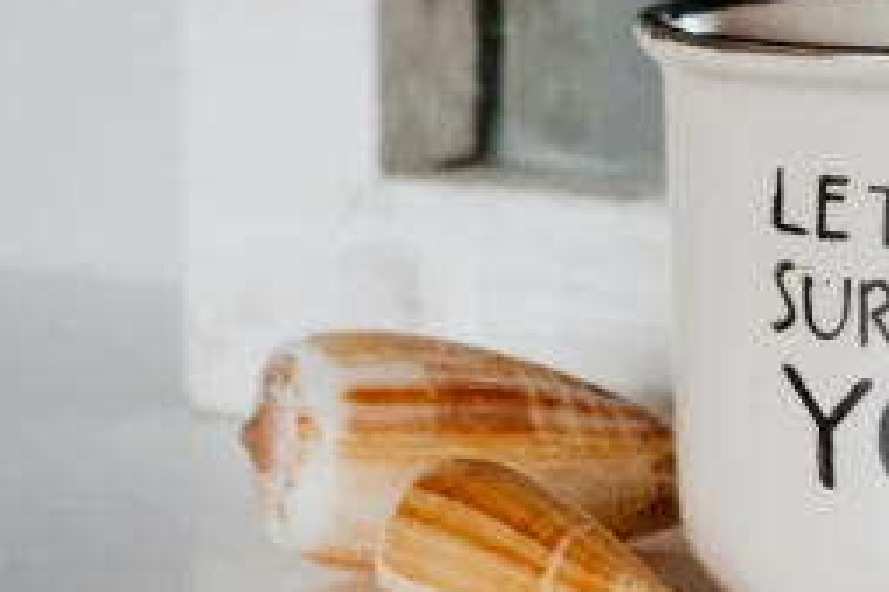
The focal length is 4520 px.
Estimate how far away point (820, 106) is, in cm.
61.8
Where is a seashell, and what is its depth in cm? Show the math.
Location: (428, 418)
Opposite edges: (239, 432), (673, 443)
Span in pixels = √((673 − 239)² + (443 − 432)²) = 434 px
True span ≈ 6.3 cm
Distance from the camera = focal length × true span ÷ span in pixels = 4520 × 6.3 ÷ 434 = 65.6 cm
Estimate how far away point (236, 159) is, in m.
0.77
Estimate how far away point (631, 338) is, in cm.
72.5
